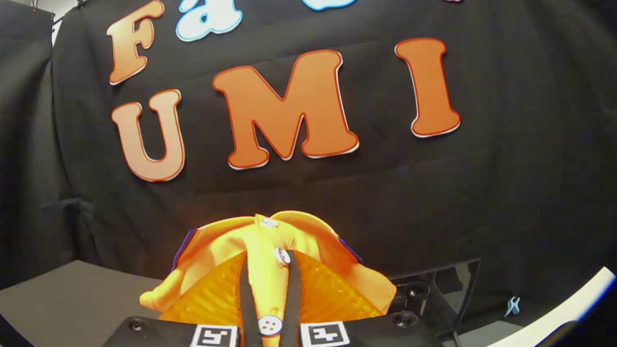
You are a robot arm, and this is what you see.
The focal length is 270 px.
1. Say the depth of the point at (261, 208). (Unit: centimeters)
Around 76.3 cm
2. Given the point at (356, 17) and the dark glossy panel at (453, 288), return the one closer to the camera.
The point at (356, 17)
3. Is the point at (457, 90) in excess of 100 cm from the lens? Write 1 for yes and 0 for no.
0
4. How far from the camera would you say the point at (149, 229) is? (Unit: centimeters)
Around 81.3 cm
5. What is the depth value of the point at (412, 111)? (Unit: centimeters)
Around 68.3 cm
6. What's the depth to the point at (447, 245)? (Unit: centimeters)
Around 76.3 cm
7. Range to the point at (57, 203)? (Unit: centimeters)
Around 65.6 cm
